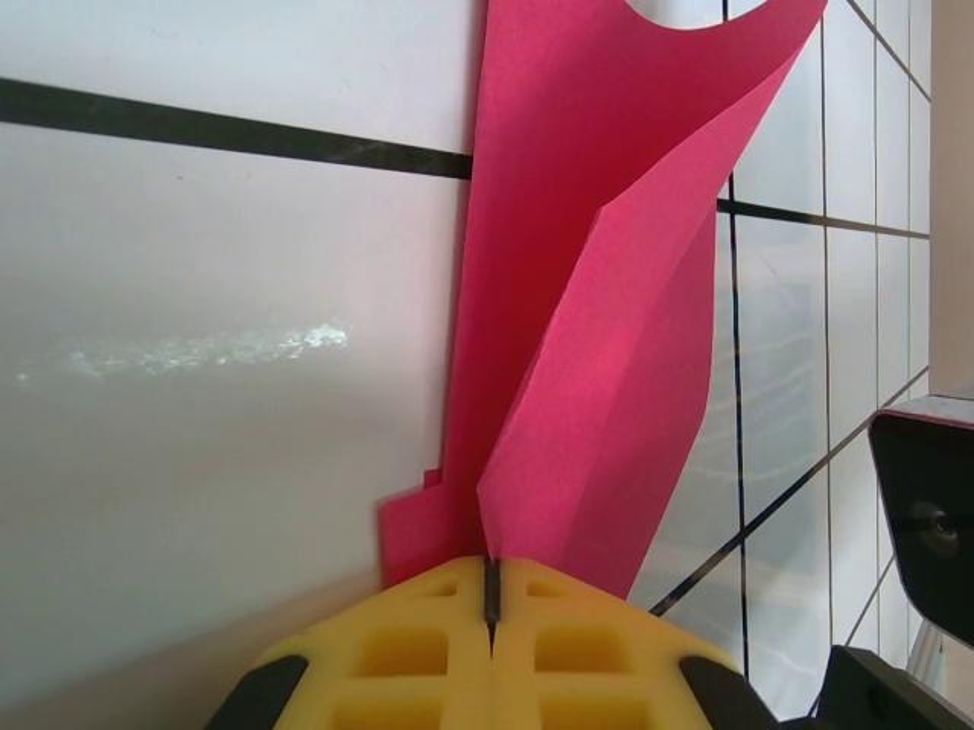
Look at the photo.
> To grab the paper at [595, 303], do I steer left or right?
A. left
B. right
B.
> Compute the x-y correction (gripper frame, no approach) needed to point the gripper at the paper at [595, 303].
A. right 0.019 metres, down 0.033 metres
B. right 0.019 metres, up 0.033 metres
B.
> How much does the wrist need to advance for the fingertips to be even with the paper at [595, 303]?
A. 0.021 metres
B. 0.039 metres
B.
